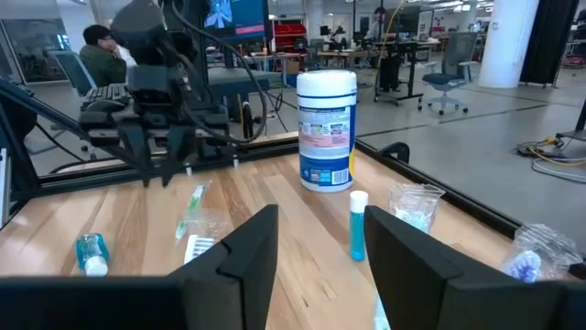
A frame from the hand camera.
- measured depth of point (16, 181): 570 millimetres
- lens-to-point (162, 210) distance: 535 millimetres
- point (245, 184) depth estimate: 617 millimetres
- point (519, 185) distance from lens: 2371 millimetres
